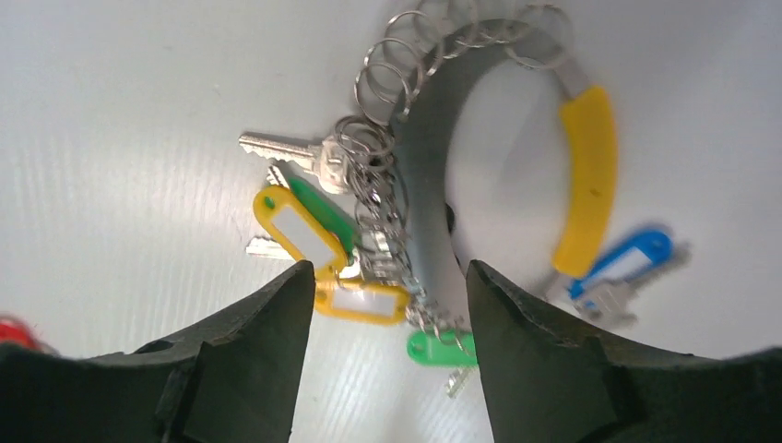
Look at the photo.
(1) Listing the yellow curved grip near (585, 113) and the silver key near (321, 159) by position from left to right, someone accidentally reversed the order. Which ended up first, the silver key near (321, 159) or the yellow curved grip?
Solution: the yellow curved grip
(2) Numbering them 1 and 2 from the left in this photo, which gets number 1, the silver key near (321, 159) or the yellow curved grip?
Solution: the silver key
